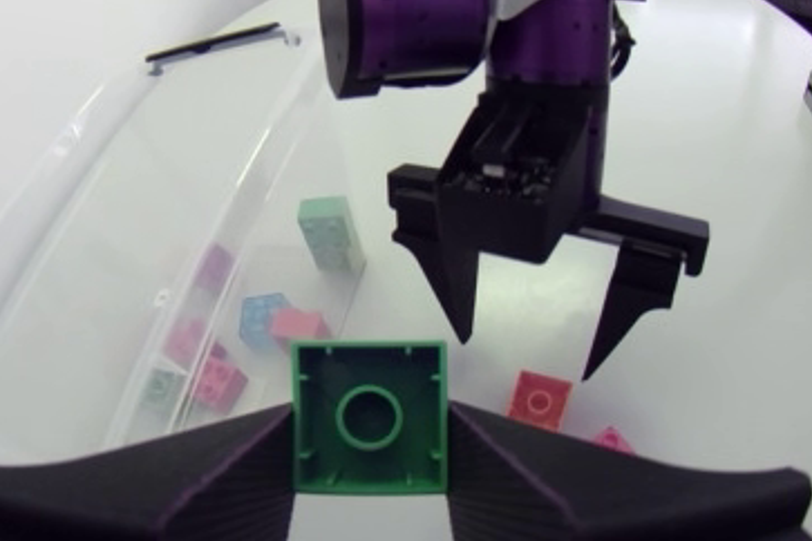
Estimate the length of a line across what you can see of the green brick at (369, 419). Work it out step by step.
Physical span ≈ 3.2 cm
Edges: (369, 343), (369, 495)
Span in the image = 495 - 343 = 152 px
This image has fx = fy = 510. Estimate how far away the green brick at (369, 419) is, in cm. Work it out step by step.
Depth = focal length * physical span / span in the image = 510 * 3.2 / 152 = 10.7 cm
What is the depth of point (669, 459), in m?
0.239
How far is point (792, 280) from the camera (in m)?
0.271
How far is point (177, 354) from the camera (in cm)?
15.5
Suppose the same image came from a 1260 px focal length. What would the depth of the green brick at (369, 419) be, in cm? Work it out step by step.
Depth = focal length * physical span / span in the image = 1260 * 3.2 / 152 = 26.5 cm
